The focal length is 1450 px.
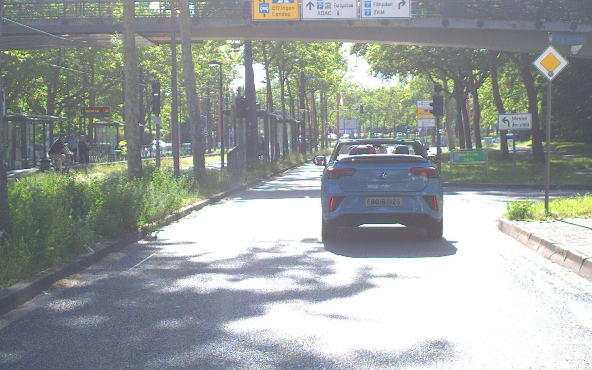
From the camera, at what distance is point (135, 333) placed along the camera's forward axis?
11.2 metres

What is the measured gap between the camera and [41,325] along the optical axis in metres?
11.6

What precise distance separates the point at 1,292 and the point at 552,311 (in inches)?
190

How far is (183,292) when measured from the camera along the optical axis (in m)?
14.2

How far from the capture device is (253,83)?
53.9m

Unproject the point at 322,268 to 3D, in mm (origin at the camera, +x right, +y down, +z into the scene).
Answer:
(304, 950, 16606)

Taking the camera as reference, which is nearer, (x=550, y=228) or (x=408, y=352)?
(x=408, y=352)

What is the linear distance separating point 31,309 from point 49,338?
6.18 feet

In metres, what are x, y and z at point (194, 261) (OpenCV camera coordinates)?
(-1.22, 0.92, 17.47)

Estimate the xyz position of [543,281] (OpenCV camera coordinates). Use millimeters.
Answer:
(2591, 1003, 15157)

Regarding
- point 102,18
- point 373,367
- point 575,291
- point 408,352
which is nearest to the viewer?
point 373,367

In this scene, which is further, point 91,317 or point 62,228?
point 62,228

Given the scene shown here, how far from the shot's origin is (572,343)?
34.7ft

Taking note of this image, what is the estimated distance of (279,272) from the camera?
16064 millimetres

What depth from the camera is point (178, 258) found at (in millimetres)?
18106

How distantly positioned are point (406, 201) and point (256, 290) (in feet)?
20.3

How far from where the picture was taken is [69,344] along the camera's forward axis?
422 inches

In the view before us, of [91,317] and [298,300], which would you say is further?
[298,300]

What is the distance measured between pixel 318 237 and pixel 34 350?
11207mm

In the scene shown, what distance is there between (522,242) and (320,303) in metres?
7.68

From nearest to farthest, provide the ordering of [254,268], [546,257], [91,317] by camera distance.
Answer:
[91,317] < [254,268] < [546,257]

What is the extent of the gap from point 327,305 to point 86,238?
5085 mm

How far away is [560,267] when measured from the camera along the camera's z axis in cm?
1692
